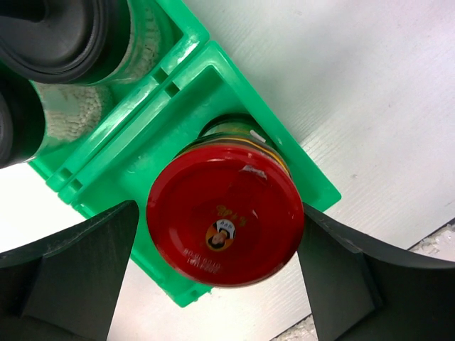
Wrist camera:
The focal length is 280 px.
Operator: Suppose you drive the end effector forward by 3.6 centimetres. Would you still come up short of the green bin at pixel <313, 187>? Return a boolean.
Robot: False
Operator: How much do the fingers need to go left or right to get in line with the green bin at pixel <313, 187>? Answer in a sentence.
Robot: In the left-right direction, the green bin at pixel <313, 187> is displaced from the claw by 5.9 centimetres right.
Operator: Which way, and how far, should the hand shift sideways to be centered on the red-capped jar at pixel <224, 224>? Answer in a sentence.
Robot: Compared with the fingertips, the red-capped jar at pixel <224, 224> sits off to the side by 0.5 centimetres right.
